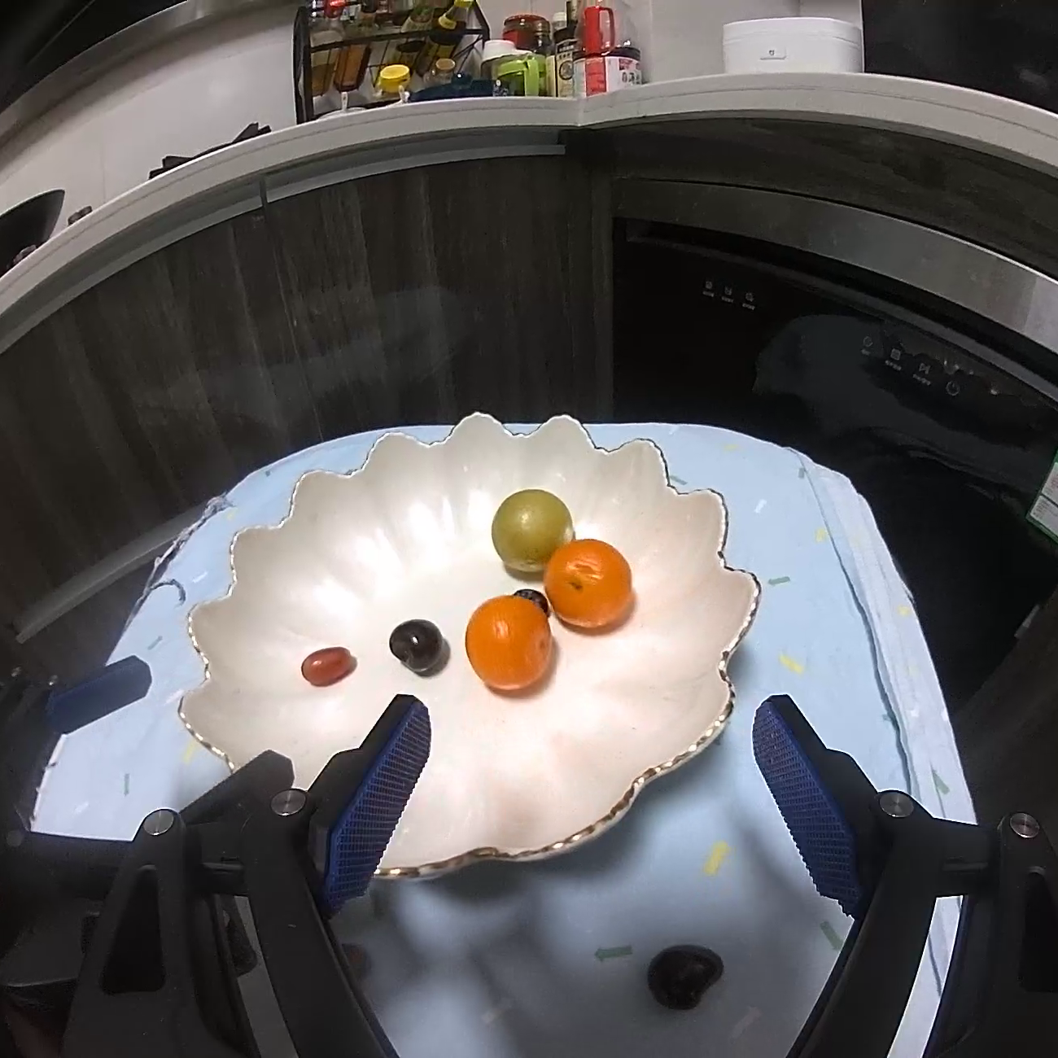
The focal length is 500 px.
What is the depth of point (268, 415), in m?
0.479
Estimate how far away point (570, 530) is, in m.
0.285
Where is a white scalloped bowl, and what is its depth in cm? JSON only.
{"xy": [532, 773], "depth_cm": 21.0}
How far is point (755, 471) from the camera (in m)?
0.371
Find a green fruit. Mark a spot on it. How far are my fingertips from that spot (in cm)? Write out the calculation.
Where the fingertips would meet: pixel (593, 701), depth ~ 12.9 cm
Green fruit: pixel (532, 523), depth ~ 27.7 cm
Forward = object depth - fingertip depth = 27.7 - 12.9 = 14.8 cm
Right of the fingertips ~ -3.2 cm
Down from the fingertips ~ -5.8 cm
Distance = sqrt(forward**2 + right**2 + down**2) = sqrt(14.8**2 + (-3.2)**2 + (-5.8)**2) = 16.2 cm
